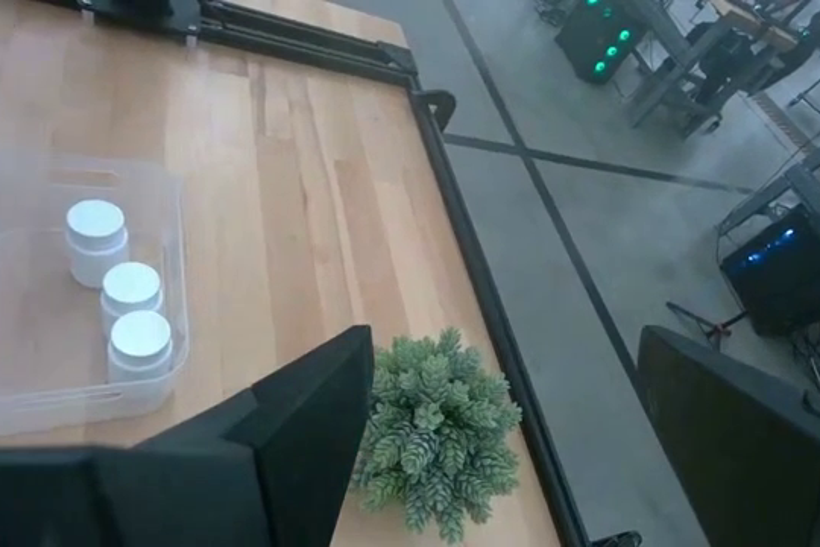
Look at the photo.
- How far forward until the jaws are level with the bottle at (97, 240)? No need to be exact.
- roughly 26 centimeters
- Looking at the image, is the bottle at (97, 240) situated on the gripper's left or right?
- left
